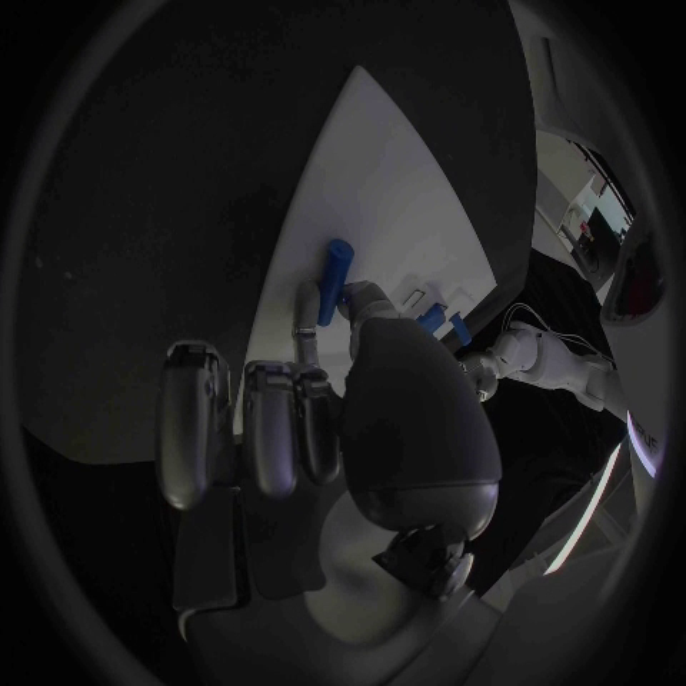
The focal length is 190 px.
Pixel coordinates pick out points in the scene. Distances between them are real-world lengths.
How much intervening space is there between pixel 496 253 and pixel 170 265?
13.41 inches

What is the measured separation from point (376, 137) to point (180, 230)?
3.82 inches

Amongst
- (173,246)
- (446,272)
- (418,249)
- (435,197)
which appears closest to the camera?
(173,246)

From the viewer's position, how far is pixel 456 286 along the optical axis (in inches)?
8.49

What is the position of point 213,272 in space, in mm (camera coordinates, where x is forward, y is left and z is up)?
(91, 68, 31)

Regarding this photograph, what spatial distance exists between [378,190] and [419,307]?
0.121m

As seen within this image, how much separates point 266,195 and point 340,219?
4.0 centimetres

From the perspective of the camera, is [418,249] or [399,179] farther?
[418,249]

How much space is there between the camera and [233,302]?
111 millimetres

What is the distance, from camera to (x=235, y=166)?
60 mm

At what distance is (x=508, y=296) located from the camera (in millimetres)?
450

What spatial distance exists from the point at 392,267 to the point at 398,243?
0.065 feet

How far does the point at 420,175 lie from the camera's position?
0.089 meters

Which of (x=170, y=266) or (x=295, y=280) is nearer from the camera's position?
(x=170, y=266)

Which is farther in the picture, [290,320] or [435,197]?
[290,320]

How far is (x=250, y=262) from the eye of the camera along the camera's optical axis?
97 mm

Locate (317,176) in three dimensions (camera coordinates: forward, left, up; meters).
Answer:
(0.074, 0.009, 0.060)

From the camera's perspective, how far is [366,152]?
0.235 feet

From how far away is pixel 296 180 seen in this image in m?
0.075

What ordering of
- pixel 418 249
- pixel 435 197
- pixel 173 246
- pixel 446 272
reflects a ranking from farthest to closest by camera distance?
1. pixel 446 272
2. pixel 418 249
3. pixel 435 197
4. pixel 173 246

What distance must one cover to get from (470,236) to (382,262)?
0.347 ft

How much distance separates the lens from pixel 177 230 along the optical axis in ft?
0.218

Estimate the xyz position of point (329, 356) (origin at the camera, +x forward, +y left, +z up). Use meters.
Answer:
(0.208, 0.009, -0.012)
